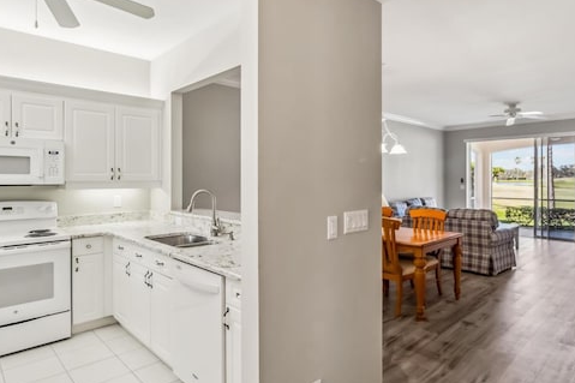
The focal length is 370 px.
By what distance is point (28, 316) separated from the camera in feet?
9.94

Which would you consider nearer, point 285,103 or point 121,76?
point 285,103

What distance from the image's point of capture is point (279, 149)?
1.64 m

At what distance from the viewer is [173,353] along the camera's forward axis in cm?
249

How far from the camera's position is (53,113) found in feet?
11.1

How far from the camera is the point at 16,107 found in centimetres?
320

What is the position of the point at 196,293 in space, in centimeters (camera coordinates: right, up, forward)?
(-53, -59, 220)

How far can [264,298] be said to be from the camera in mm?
1593

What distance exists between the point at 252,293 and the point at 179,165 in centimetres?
270

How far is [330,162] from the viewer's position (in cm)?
186

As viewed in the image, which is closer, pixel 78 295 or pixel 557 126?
pixel 78 295

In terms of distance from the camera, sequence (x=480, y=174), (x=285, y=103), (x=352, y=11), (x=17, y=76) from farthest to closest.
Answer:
1. (x=480, y=174)
2. (x=17, y=76)
3. (x=352, y=11)
4. (x=285, y=103)

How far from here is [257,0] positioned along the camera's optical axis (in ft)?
5.04

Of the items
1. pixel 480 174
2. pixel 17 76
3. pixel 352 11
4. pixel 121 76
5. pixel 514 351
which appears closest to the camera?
pixel 352 11

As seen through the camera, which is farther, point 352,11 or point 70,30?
point 70,30

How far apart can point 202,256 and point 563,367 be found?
2665 mm

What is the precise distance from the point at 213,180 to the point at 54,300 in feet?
6.50

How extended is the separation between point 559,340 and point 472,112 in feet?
17.2

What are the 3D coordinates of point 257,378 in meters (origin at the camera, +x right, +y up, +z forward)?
(-0.13, -0.79, 1.59)

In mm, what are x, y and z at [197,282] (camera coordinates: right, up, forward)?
(-515, -522, 2158)

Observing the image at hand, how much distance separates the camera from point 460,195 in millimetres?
9380

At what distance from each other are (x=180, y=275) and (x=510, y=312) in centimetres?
328

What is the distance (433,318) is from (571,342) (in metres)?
1.08
